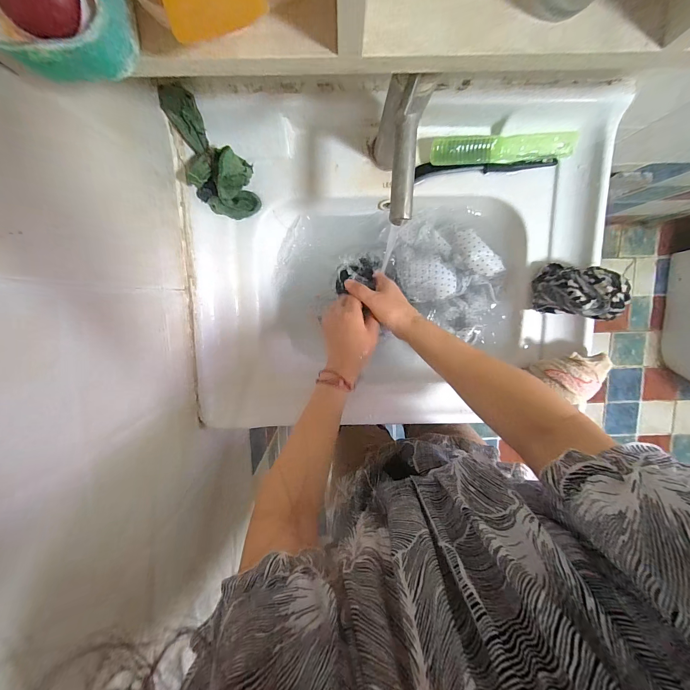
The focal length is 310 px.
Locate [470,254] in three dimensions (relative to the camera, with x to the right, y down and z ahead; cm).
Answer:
(20.4, -14.7, 50.2)

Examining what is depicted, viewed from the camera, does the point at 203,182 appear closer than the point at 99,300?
No

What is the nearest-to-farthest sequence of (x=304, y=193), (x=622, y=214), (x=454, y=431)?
(x=304, y=193) < (x=454, y=431) < (x=622, y=214)

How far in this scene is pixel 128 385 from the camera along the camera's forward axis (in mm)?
337

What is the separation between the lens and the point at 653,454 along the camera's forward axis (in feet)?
0.80

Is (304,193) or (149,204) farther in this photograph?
(304,193)

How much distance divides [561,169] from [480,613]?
1.826ft

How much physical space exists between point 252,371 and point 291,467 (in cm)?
19.9

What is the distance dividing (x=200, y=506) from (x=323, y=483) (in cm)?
23.9

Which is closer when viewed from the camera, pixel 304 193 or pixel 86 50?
pixel 86 50

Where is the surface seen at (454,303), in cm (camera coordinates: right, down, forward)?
(18.8, -7.1, 53.3)

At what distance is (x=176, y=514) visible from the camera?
431mm

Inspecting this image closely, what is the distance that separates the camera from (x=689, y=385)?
1287 mm

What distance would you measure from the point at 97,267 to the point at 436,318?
463mm

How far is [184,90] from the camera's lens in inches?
15.35

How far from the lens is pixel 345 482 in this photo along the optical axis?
1.744ft

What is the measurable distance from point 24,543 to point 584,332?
0.66 meters

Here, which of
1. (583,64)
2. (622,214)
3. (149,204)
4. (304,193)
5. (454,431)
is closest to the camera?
(583,64)

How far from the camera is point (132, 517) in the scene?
0.34m

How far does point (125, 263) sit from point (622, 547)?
1.542ft

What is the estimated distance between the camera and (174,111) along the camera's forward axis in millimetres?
404

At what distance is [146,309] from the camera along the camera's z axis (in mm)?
368

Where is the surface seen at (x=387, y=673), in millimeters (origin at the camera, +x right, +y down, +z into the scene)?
(26, 198, 187)
